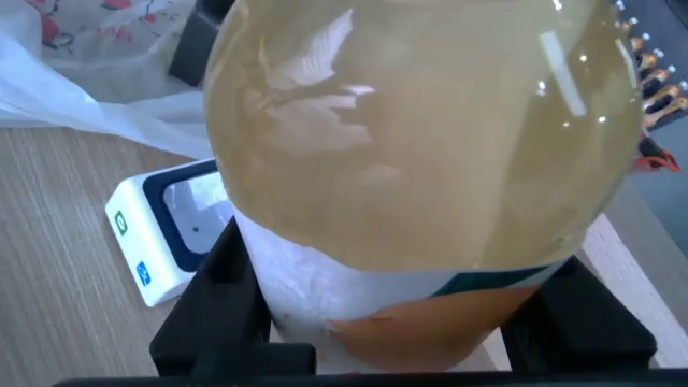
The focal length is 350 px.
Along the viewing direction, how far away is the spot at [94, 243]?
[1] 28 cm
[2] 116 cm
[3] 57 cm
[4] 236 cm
[1] 28 cm
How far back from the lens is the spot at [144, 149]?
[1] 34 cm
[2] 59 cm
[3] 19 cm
[1] 34 cm
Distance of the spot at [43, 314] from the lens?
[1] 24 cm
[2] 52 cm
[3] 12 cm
[1] 24 cm
